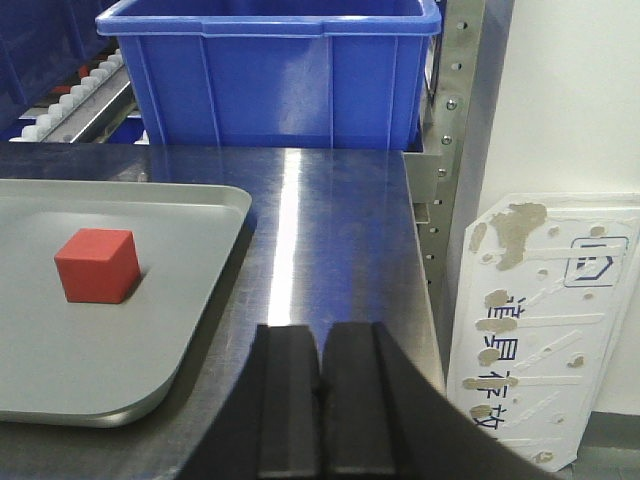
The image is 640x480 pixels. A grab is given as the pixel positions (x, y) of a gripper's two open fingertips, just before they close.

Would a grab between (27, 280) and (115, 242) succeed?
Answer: No

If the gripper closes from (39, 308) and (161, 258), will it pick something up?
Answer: Yes

